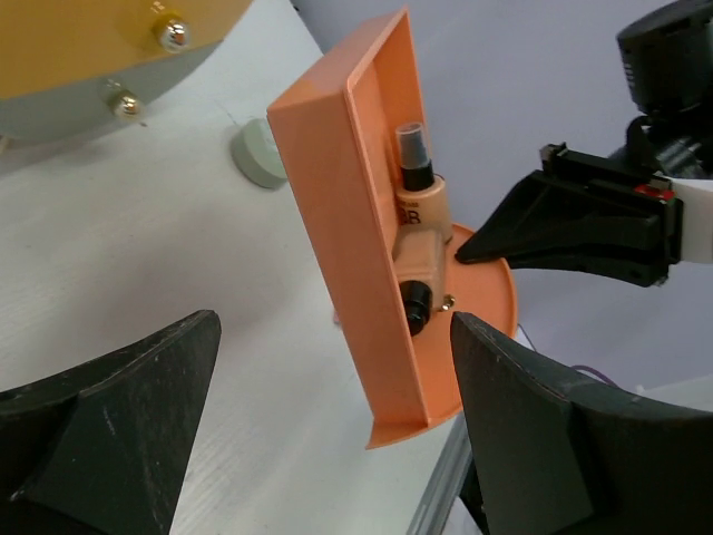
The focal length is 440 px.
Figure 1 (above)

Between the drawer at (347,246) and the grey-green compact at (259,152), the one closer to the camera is the drawer.
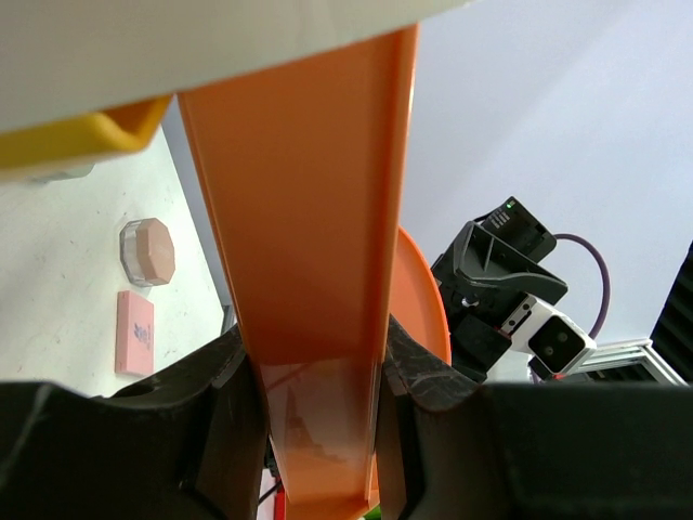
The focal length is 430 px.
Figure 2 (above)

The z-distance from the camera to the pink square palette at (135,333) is 0.387 m.
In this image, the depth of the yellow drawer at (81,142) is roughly 0.042 m.
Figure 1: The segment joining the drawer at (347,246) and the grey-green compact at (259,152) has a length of 0.334 m.
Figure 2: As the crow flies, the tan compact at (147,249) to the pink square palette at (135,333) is 0.078 m.
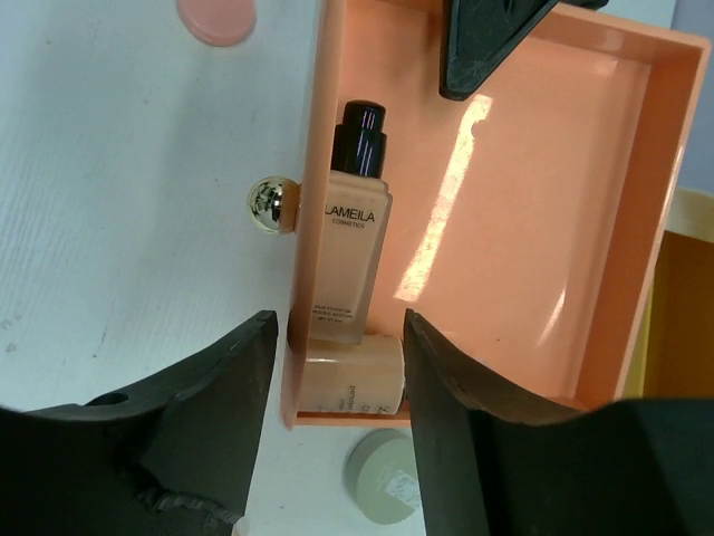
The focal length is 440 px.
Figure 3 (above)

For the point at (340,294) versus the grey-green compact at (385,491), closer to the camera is the point at (340,294).
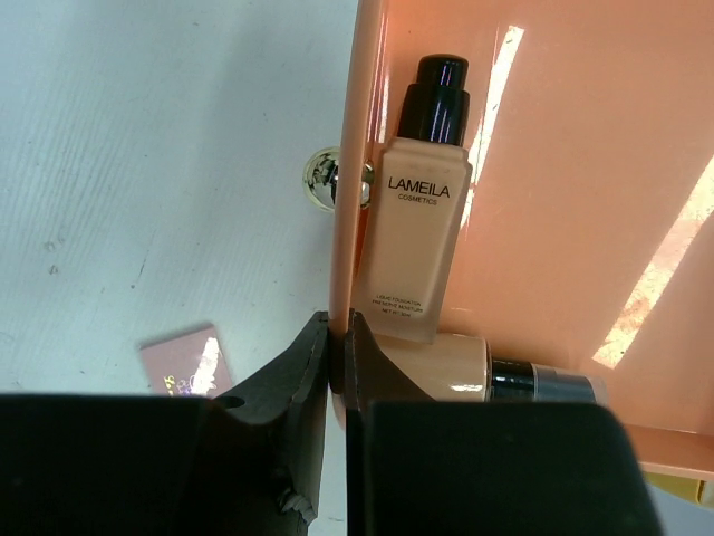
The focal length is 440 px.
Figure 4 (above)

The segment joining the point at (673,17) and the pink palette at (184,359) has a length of 0.320 m.
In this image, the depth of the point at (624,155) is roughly 0.158 m.
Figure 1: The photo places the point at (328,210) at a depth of 0.161 m.
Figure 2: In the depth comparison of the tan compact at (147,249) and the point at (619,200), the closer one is the tan compact at (147,249).
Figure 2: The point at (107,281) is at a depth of 0.372 m.
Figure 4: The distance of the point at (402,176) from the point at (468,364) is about 0.071 m.
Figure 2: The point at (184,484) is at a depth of 0.065 m.
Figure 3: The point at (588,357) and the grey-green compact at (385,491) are 0.229 m apart.
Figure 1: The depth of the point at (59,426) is 0.070 m.
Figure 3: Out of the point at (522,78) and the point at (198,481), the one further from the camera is the point at (522,78).
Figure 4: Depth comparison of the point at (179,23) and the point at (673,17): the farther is the point at (179,23).
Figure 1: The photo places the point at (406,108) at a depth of 0.298 m.
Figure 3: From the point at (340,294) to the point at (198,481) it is 0.099 m.
